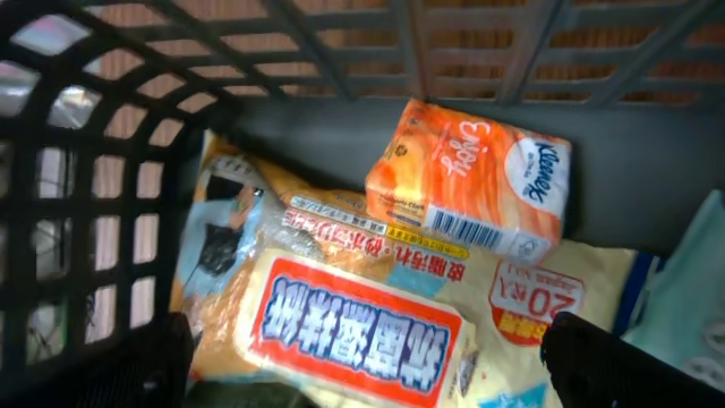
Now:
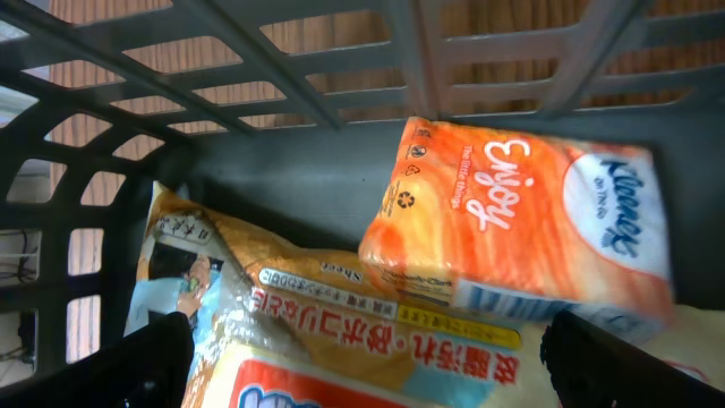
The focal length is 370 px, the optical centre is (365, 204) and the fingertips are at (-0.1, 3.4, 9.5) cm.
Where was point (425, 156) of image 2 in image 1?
[418, 125]
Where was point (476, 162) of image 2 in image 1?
[452, 133]
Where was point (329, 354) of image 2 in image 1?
[337, 256]
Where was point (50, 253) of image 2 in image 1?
[128, 177]
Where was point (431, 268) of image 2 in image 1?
[411, 195]
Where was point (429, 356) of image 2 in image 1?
[406, 260]
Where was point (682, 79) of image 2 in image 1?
[586, 87]
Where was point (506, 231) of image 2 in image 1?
[464, 178]
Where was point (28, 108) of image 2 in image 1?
[134, 67]
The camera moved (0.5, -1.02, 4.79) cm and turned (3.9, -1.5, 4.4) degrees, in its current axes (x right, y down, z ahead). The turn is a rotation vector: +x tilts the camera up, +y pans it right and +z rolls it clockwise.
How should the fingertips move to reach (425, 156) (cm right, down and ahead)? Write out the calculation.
In image 1: (418, 125)
Lens distortion: small
With the camera's turn undone = (418, 125) rotated by (-3.9, 1.5, -4.4) degrees = (422, 147)
Shift in y = 147 - 156 = -9 px, too small to triangulate
Depth by eye ≈ 10.7 cm
Right of the camera = (x - centre x) · depth / focal length = (425 - 365) · 10.7 / 370 = 1.7 cm
Down from the camera = (y - centre y) · depth / focal length = (156 - 204) · 10.7 / 370 = -1.4 cm
Offset = (right, down, depth) - fingertips = (1.7, -1.4, 10.7) - (-0.1, 3.4, 9.5) = (1.8, -4.8, 1.2) cm
If I closed now, would that point be between the fingertips? no
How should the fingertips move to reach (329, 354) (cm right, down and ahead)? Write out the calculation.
In image 1: (337, 256)
Lens distortion: small
With the camera's turn undone = (337, 256) rotated by (-3.9, 1.5, -4.4) degrees = (352, 284)
Shift in y = 284 - 354 = -70 px
Pixels from centre = 284 - 204 = 80 px
Depth = (focal length · move down - pixels from centre · move ahead) / shift = (370 · (-1.02) - 80 · 4.79) / (-70) = (-377.4 - 383.2) / (-70) = -760.6 / (-70) = 10.9 cm
Right of the camera = (x - centre x) · depth / focal length = (329 - 365) · 10.9 / 370 = -1.1 cm
Down from the camera = (y - centre y) · depth / focal length = (354 - 204) · 10.9 / 370 = 4.4 cm
Offset = (right, down, depth) - fingertips = (-1.1, 4.4, 10.9) - (-0.1, 3.4, 9.5) = (-1.0, 1.0, 1.4) cm
If I closed now, would that point be between the fingertips? maybe
